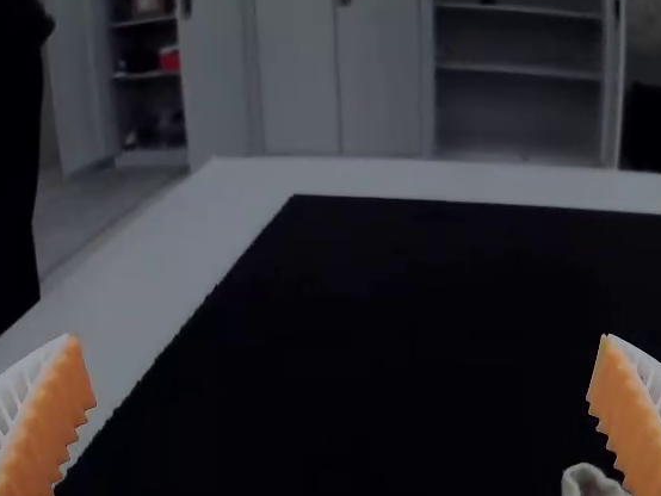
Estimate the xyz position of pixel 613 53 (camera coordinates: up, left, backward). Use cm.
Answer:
(97.5, -140.7, -287.4)

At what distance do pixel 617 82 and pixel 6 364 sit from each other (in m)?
2.990

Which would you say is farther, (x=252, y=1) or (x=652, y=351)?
(x=252, y=1)

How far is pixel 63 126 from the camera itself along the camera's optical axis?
3.542m

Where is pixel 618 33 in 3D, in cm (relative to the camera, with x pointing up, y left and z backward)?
(104.6, -139.7, -276.8)

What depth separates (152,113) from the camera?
4.213 metres

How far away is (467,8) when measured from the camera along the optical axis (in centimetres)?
349.0

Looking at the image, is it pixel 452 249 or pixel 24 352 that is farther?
pixel 452 249

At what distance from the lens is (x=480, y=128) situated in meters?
3.778

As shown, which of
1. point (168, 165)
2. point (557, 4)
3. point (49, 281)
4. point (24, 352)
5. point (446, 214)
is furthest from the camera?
point (168, 165)

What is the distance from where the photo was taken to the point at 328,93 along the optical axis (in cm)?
354.1

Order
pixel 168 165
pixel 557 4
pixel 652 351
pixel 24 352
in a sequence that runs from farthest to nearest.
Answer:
pixel 168 165 > pixel 557 4 > pixel 24 352 > pixel 652 351

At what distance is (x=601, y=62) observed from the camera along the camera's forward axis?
3172mm

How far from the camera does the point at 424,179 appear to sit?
1005 millimetres

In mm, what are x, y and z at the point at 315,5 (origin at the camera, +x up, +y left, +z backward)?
(1304, 86, -3328)

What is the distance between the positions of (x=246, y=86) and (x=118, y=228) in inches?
43.92

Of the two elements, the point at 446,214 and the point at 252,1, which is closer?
the point at 446,214

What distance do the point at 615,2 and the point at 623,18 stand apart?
25.8cm

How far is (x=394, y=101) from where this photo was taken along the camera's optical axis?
3468 mm

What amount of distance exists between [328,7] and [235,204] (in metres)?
2.686

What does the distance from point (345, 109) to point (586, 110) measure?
56.60 inches

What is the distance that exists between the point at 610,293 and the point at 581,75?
3068mm

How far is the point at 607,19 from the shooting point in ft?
9.515
